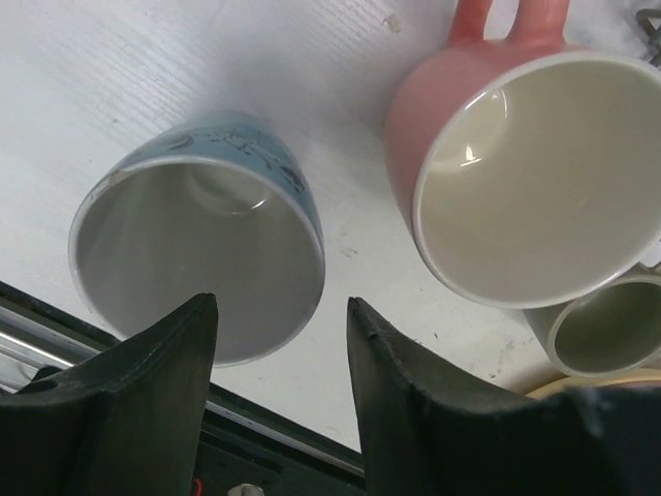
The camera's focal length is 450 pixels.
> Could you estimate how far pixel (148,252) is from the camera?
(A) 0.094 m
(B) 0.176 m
(B) 0.176 m
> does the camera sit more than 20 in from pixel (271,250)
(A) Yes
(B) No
(B) No
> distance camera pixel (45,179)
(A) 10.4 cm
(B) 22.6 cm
(B) 22.6 cm
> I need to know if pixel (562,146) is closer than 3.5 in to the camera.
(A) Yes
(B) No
(B) No
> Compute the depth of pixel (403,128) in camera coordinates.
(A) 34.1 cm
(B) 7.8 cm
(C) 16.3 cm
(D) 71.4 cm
(C) 16.3 cm
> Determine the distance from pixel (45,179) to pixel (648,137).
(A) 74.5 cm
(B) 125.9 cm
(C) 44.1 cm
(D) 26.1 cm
(D) 26.1 cm
